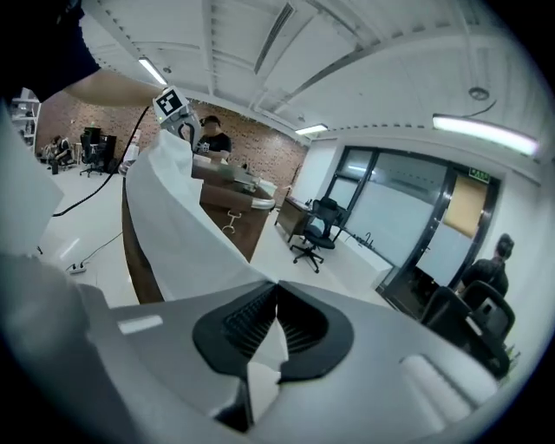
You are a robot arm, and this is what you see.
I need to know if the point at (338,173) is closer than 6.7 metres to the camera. yes
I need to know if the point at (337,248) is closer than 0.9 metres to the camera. no
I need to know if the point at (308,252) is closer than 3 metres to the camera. yes
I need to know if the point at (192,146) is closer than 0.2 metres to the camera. no
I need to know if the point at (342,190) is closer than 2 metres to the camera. no
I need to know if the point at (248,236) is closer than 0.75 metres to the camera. yes
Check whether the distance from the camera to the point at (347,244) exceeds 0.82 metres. yes
